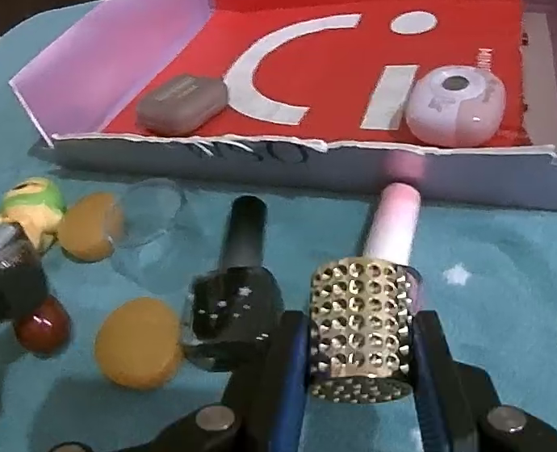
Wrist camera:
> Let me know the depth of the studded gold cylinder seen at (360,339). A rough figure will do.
108 mm
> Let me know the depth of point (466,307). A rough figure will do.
171 mm
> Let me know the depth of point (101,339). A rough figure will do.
184 mm
